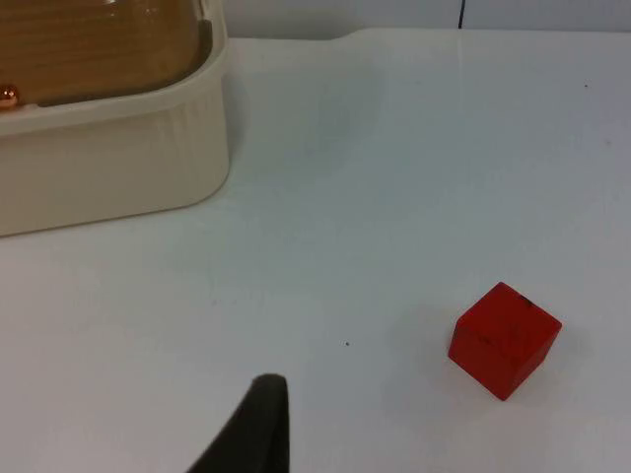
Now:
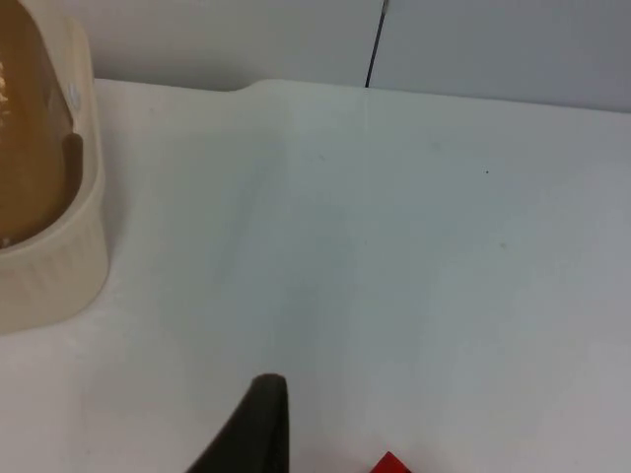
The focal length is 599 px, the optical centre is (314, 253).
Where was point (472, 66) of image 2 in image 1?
out of view
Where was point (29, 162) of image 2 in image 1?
[169, 22]
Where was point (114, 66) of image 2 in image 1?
[231, 29]
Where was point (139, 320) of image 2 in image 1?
[255, 205]
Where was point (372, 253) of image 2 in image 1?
[473, 152]
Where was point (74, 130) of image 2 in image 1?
[204, 17]
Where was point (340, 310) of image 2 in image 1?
[443, 196]
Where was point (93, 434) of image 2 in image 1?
[217, 286]
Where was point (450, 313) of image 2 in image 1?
[556, 196]
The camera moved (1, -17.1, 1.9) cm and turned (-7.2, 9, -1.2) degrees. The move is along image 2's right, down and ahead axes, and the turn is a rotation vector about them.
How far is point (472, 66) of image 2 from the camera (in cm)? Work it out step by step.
In image 1: out of view, so can't triangulate
Depth by eye ≈ 66.8 cm
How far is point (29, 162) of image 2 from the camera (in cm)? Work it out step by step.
In image 1: (169, 22)
Lens distortion: small
Corrected for the turn = (169, 22) rotated by (7.2, -9, 1.2) degrees = (58, -90)
Parallax in y = -90 - 162 = -252 px
Pixels from centre = -90 - 253 = -343 px
Depth = (focal length × move down - pixels from centre × move ahead) / parallax = (599 × (-17.1) - (-343) × 1.9) / (-252) = (-10242.9 - (-651.7)) / (-252) = -9591.2 / (-252) = 38.1 cm
